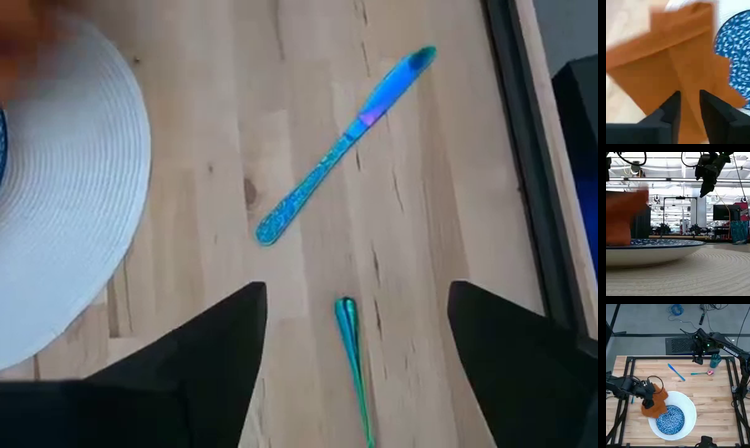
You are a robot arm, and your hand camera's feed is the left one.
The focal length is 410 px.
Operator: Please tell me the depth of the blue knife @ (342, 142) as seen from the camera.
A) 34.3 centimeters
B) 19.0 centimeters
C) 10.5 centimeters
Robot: A
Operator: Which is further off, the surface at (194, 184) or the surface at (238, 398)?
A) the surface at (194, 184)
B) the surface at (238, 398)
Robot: A
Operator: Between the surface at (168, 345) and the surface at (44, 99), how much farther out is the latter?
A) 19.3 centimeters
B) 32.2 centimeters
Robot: B
